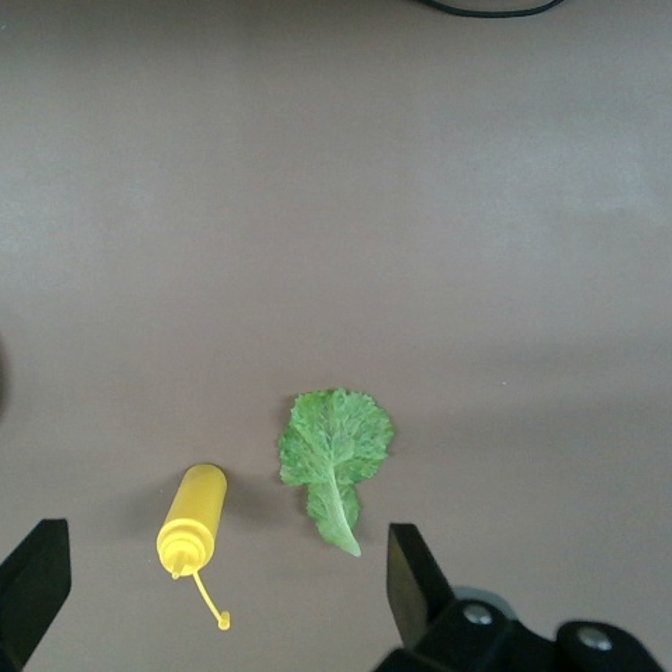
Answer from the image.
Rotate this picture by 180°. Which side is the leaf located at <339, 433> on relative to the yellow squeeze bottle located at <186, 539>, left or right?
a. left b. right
a.

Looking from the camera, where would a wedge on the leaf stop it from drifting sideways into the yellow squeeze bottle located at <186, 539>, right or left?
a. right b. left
b.

